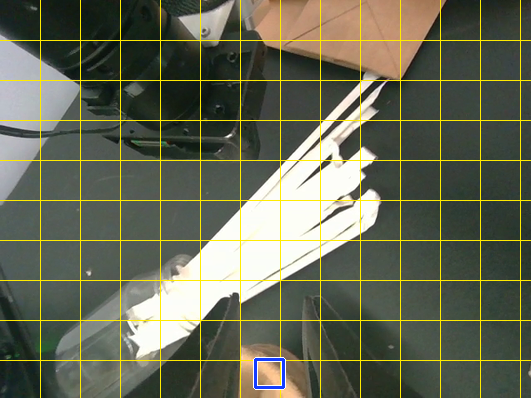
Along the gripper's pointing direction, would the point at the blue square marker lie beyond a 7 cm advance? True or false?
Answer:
false
